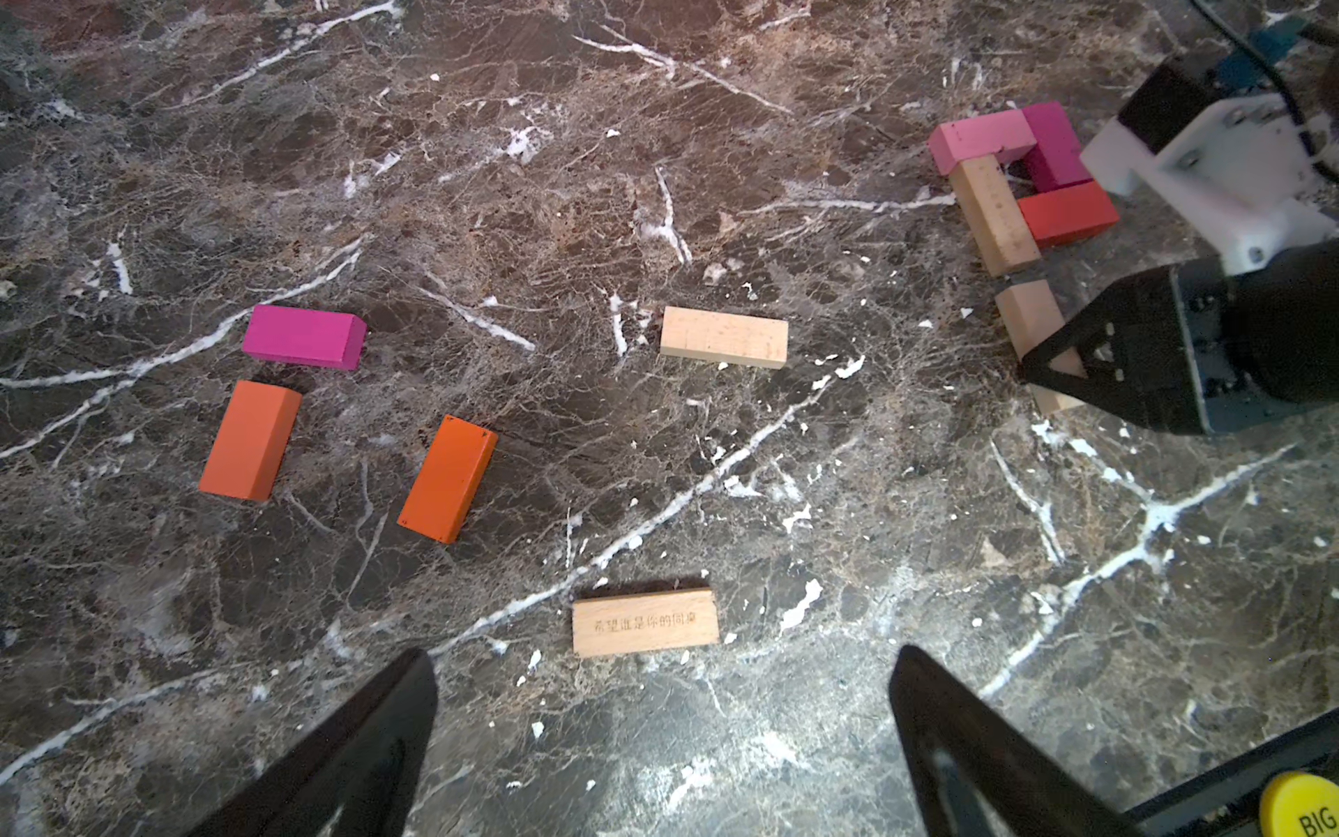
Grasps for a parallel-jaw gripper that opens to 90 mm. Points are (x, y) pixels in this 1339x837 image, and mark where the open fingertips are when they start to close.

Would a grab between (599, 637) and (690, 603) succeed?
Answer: No

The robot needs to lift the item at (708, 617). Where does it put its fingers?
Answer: [[643, 570], [649, 670]]

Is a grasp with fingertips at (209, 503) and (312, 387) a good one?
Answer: Yes

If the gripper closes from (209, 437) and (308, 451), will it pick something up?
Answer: Yes

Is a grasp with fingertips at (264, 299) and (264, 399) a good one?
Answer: No

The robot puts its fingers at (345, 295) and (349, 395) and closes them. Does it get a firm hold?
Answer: Yes

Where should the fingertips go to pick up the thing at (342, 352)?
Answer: [[288, 379], [311, 303]]

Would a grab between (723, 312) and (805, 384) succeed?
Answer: No

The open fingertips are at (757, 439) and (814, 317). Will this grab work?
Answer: No

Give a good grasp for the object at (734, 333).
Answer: [[720, 382], [727, 306]]

